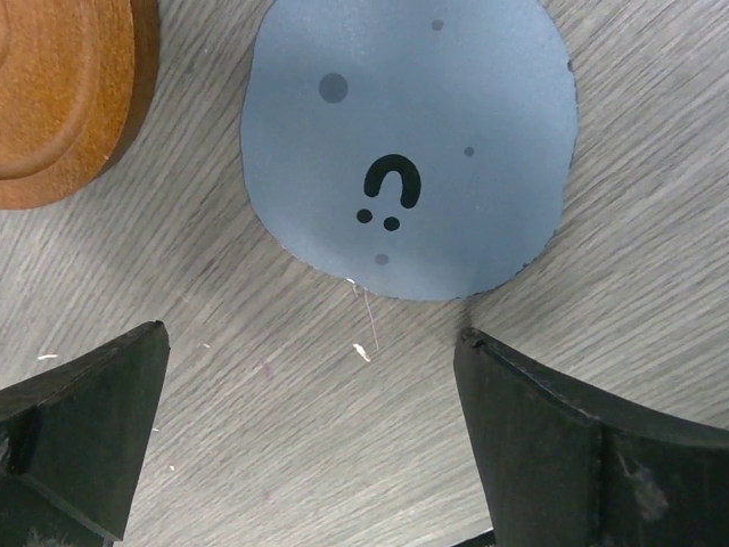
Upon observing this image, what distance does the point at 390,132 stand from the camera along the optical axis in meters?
0.12

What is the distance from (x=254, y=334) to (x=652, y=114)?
12.4cm

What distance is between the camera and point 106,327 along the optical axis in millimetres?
168

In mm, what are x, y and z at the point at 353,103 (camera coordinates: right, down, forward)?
(-3, -42, 121)

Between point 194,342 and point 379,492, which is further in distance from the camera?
point 379,492

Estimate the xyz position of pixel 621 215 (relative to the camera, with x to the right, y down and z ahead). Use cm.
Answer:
(6.4, -1.4, 12.9)

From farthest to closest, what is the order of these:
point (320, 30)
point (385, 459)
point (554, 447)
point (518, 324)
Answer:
point (385, 459)
point (518, 324)
point (320, 30)
point (554, 447)

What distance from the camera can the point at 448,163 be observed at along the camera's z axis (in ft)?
0.41

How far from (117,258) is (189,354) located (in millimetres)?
42

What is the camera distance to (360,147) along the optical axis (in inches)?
4.99

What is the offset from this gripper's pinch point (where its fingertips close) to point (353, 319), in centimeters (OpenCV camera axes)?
(1.3, -0.5, 0.6)

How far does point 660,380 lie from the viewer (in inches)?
6.02

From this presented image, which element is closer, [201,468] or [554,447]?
[554,447]

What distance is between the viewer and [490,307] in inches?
5.77

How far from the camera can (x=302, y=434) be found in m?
0.18

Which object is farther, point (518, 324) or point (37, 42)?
point (518, 324)

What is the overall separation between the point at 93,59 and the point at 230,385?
0.11 metres

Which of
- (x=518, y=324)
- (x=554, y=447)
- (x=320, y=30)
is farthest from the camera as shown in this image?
(x=518, y=324)

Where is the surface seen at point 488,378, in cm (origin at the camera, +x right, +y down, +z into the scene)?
(3.0, 2.6, 12.5)

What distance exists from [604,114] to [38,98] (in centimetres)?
13.8

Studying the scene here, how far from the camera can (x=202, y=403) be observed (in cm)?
18.2

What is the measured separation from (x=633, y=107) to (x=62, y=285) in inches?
6.92

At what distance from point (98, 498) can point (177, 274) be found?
0.07m

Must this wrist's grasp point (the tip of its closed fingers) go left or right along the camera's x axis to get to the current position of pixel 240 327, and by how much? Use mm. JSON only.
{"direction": "left", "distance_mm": 24}

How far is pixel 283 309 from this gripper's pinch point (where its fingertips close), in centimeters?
1.4

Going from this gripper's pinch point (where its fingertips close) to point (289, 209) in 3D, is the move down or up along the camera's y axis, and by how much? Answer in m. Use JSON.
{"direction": "up", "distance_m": 0.038}

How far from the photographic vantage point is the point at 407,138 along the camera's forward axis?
4.89 inches
